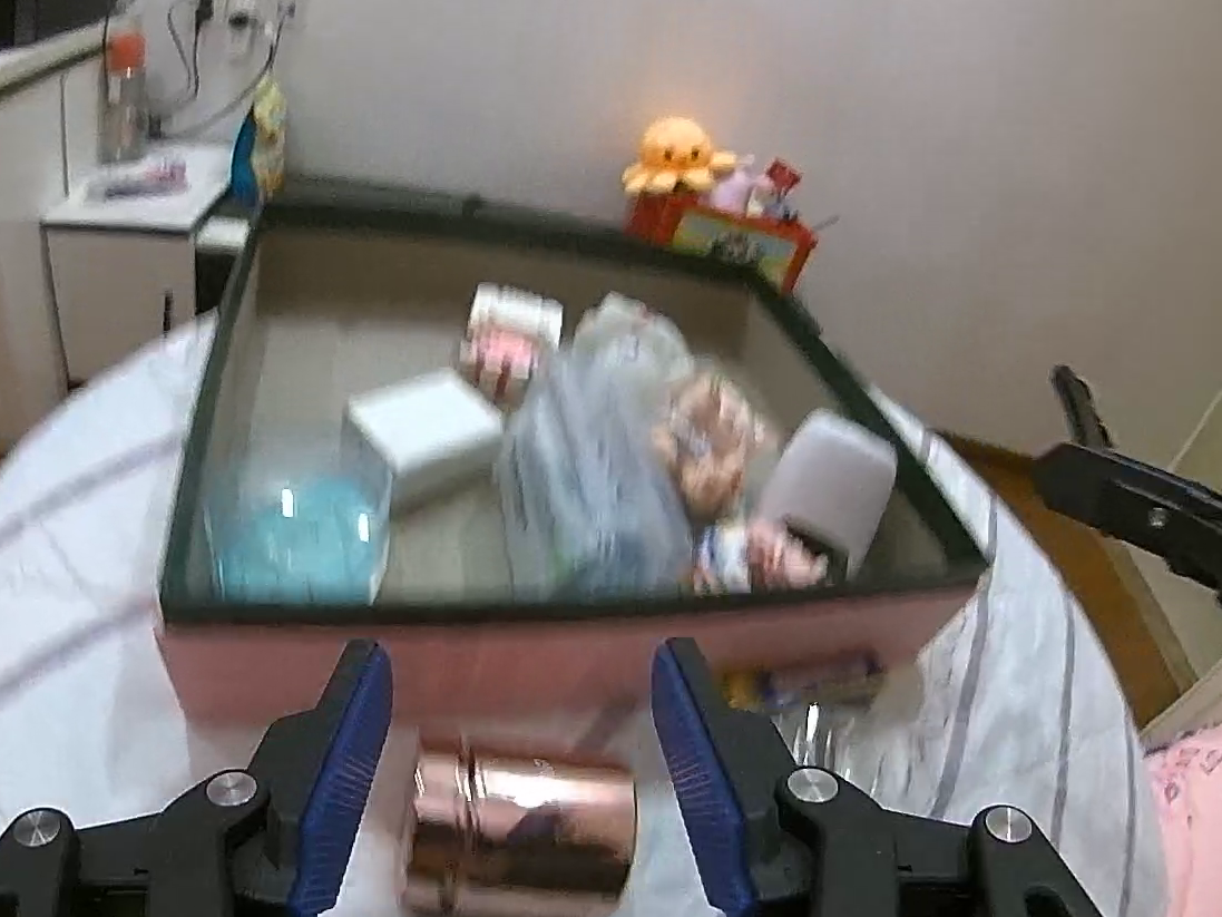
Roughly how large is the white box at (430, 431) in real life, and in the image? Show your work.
Real size ≈ 4.6 cm
Opposite edges: (406, 382), (459, 490)
Apparent size = sqrt((459 - 406)^2 + (490 - 382)^2) = 120 px
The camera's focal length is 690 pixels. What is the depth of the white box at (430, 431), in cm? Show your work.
Depth = focal length * real size / apparent size = 690 * 4.6 / 120 = 26.4 cm
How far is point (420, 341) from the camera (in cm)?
33.0
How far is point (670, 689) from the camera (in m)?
0.102
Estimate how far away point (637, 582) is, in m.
0.186
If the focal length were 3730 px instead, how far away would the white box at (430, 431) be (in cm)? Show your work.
Depth = focal length * real size / apparent size = 3730 * 4.6 / 120 = 143.0 cm
